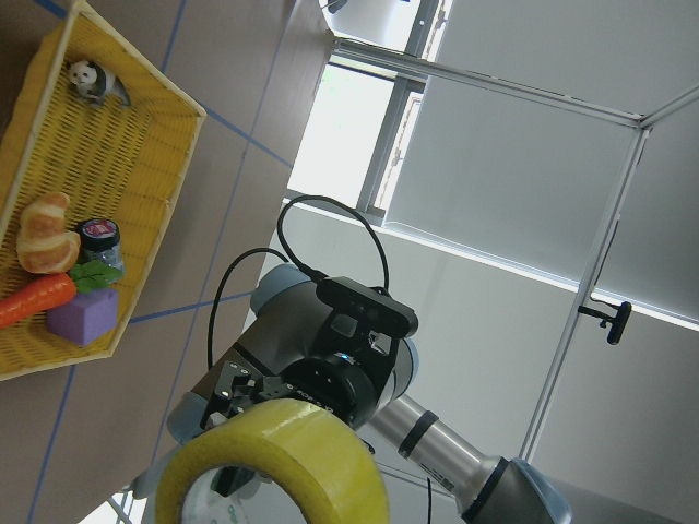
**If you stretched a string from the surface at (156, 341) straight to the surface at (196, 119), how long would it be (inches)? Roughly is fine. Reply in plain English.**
Straight-line distance, the surface at (156, 341) to the surface at (196, 119): 19 inches.

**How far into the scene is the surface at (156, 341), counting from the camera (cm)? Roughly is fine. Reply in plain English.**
From the lens, the surface at (156, 341) is about 101 centimetres away.

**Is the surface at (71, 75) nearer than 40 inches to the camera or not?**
yes

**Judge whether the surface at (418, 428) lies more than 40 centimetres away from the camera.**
yes

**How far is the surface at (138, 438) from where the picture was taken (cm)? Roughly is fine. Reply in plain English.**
The z-distance from the camera to the surface at (138, 438) is 107 centimetres.

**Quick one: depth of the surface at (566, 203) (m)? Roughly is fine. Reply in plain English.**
Measured from the camera, the surface at (566, 203) is 2.44 metres away.

